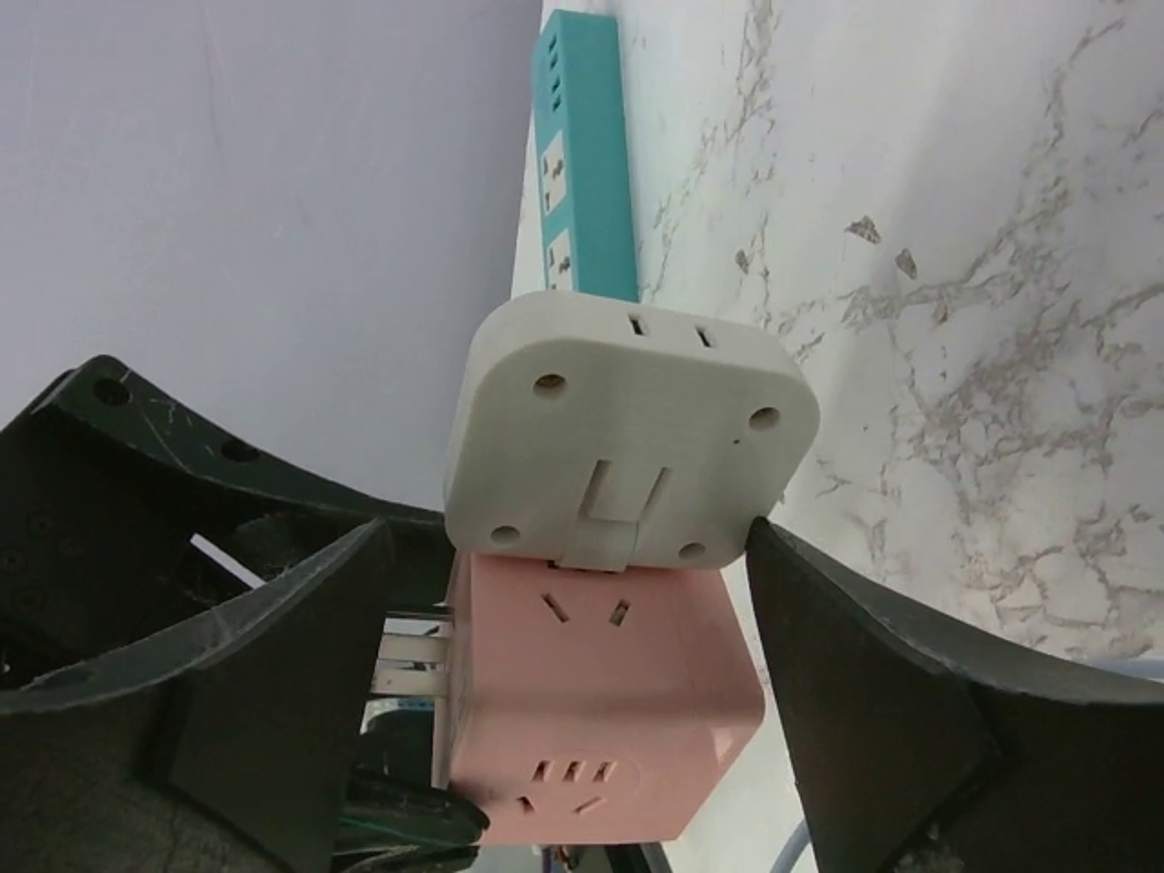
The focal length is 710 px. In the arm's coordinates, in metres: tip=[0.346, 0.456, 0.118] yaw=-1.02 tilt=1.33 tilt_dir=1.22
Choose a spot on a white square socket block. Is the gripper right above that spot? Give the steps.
White square socket block: pixel (628, 435)
Going straight down, the gripper lands at: (569, 537)
Gap right in the picture ≈ 0.027 m
Gap up in the picture ≈ 0.022 m
Picture right, in the arm's axes = (cos(yaw), sin(yaw)) = (cos(-1.02), sin(-1.02)) = (0.523, -0.852)
Picture up, in the arm's axes = (-sin(yaw), cos(yaw)) = (0.852, 0.523)
Move = gap right × picture right + gap up × picture up = 0.027 × (0.523, -0.852) + 0.022 × (0.852, 0.523) = (0.033, -0.011) m
Goal = tip + move = (0.346, 0.456) + (0.033, -0.011) = (0.379, 0.445) m
Distance to move = √(0.033² + (-0.011)²) = 0.035 m
Lined up (within 0.02 m)? 0.035 ≥ 0.02, so no
